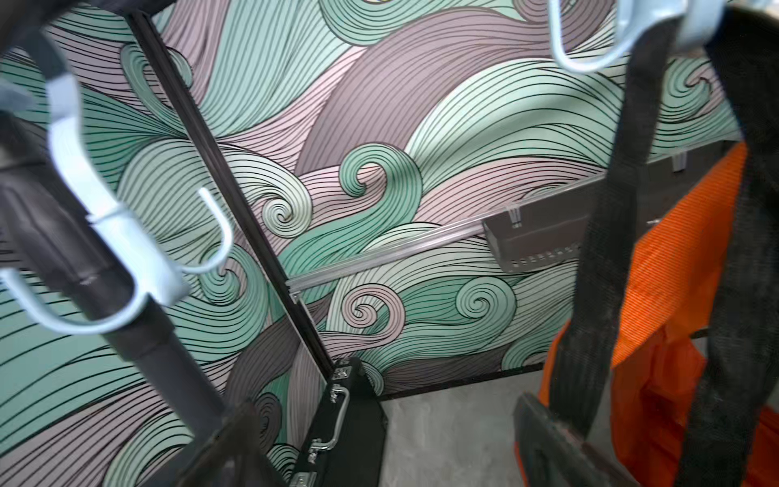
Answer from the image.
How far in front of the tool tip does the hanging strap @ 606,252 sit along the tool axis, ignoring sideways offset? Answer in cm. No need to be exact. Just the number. 4
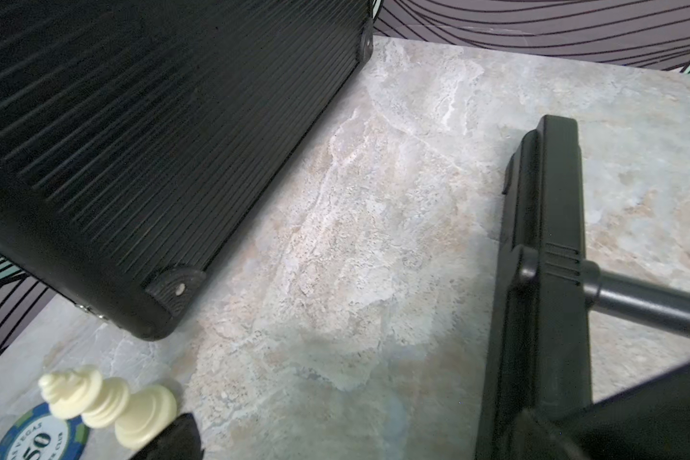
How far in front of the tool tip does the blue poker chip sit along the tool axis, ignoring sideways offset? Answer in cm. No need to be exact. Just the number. 3
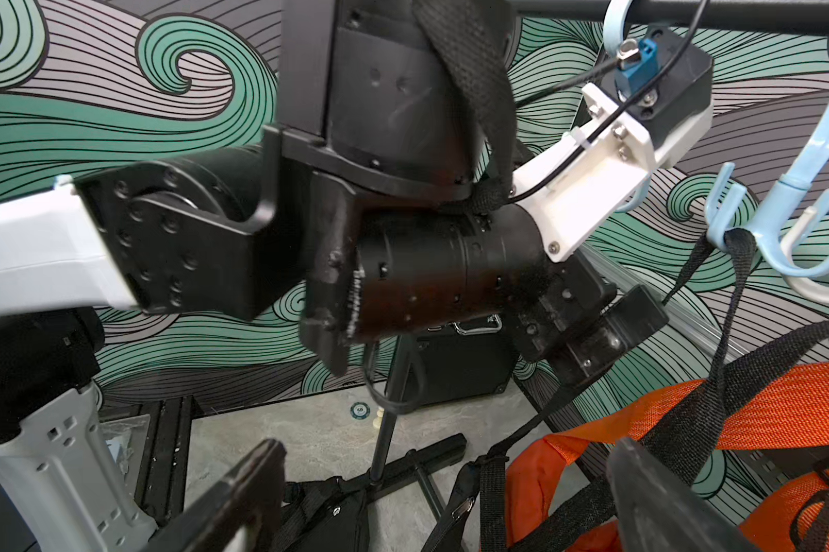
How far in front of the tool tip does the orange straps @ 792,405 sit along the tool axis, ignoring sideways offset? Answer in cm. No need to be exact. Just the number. 7
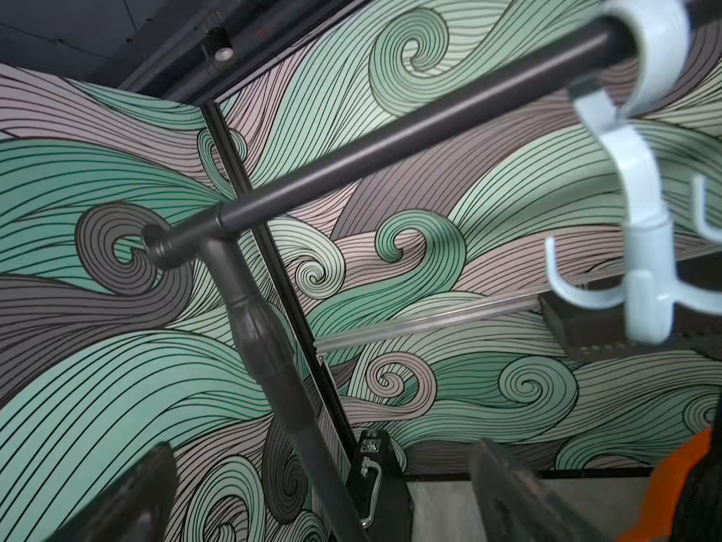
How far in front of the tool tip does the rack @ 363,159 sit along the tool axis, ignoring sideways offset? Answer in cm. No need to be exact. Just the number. 10
